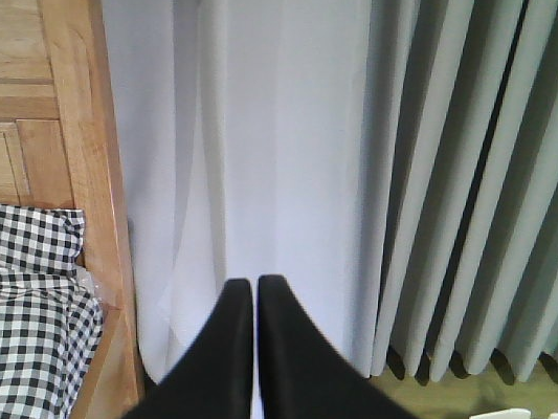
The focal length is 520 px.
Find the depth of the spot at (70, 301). Along the camera's viewing axis, the spot at (70, 301) is 74 cm out.
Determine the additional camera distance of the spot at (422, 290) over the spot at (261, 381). The depth of the spot at (422, 290) exceeds that of the spot at (261, 381) by 107 cm.
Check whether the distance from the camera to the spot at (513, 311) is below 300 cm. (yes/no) yes
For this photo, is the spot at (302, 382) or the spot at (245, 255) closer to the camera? Weighing the spot at (302, 382) against the spot at (245, 255) for camera distance, the nearer is the spot at (302, 382).
